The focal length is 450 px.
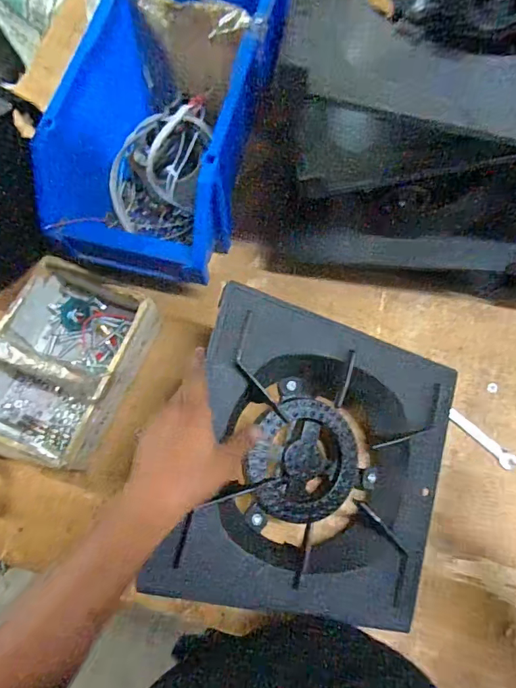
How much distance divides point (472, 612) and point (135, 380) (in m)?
0.48

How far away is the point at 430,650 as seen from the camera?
47.6cm

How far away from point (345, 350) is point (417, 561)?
245mm

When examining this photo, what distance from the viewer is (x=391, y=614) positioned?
45.1 cm

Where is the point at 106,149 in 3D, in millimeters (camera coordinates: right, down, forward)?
(-204, -260, 624)

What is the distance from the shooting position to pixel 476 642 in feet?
1.57

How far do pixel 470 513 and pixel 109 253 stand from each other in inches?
20.80

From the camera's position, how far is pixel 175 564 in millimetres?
387

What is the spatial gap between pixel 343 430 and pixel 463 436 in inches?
6.41

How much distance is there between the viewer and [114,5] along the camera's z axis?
57.2 cm

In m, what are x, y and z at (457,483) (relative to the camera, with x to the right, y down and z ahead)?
(0.243, 0.170, 0.535)

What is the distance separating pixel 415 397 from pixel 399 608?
0.742 ft

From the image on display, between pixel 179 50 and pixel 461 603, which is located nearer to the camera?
pixel 461 603

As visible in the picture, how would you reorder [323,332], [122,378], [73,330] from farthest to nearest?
[73,330] > [122,378] > [323,332]

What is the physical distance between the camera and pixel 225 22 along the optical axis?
549 millimetres

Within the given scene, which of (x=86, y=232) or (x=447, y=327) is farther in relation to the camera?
(x=447, y=327)

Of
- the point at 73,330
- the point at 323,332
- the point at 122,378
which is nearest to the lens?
the point at 323,332

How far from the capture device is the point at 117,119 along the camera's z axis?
632 mm

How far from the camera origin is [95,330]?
0.59 m

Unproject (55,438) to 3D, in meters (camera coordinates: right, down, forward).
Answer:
(-0.244, 0.115, 0.541)

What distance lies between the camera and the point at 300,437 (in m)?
0.49

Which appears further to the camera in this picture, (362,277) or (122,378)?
(362,277)

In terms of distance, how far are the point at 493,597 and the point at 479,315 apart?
1.149 feet
